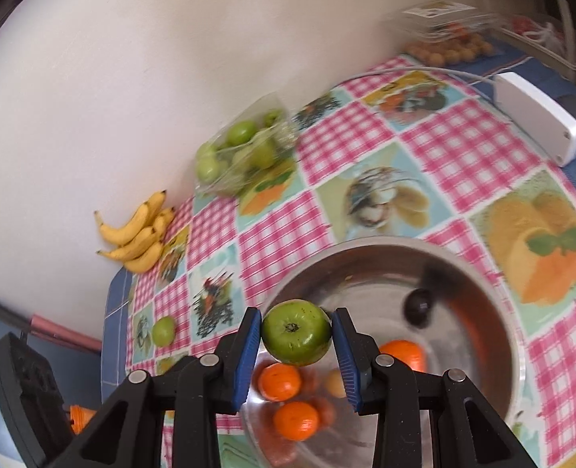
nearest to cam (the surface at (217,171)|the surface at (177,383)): The surface at (177,383).
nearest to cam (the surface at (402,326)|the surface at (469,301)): The surface at (469,301).
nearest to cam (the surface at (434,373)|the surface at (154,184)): The surface at (434,373).
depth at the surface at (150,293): 0.445 metres.
